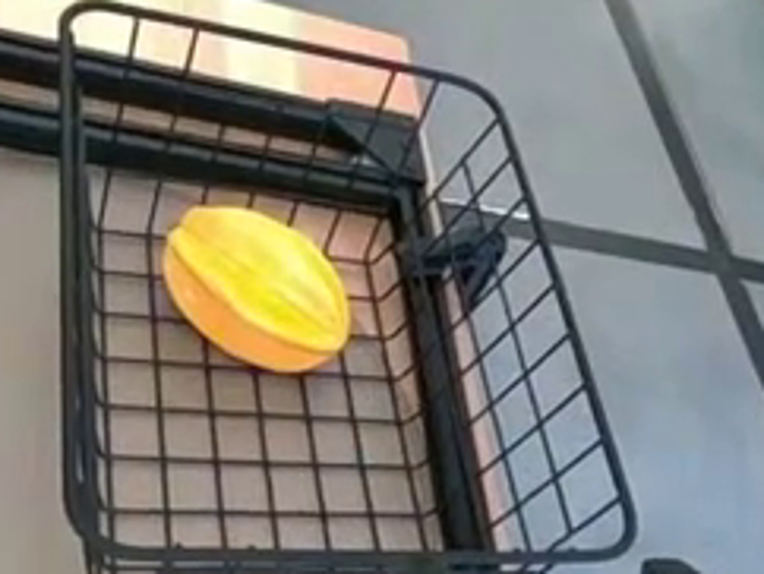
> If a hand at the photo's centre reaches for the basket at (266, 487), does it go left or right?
left
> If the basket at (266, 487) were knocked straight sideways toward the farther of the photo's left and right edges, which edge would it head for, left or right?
right
